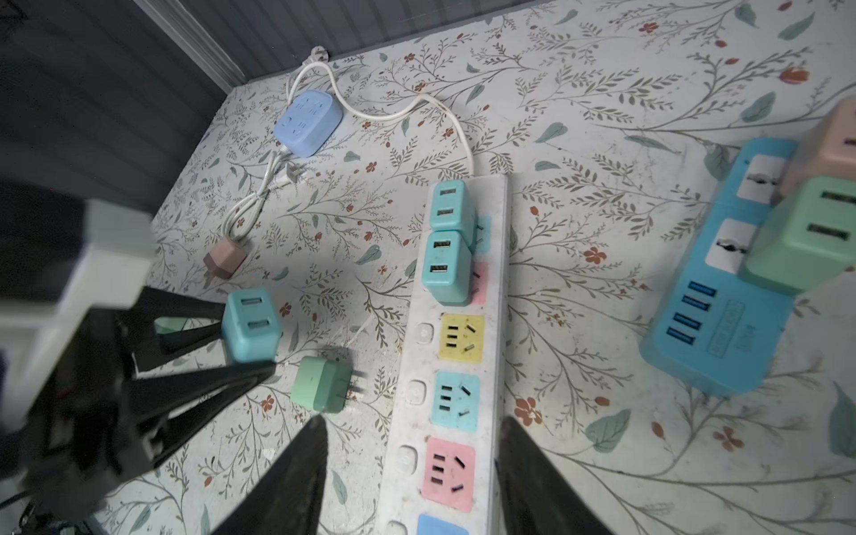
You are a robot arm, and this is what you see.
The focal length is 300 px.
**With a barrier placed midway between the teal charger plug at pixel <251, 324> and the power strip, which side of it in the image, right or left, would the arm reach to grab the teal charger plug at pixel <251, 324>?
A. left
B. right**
A

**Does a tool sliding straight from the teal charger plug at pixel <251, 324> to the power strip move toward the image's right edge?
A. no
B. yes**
B

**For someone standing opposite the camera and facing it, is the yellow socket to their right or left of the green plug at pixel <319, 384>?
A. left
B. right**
A

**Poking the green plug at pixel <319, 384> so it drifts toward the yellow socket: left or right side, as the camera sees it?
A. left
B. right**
A

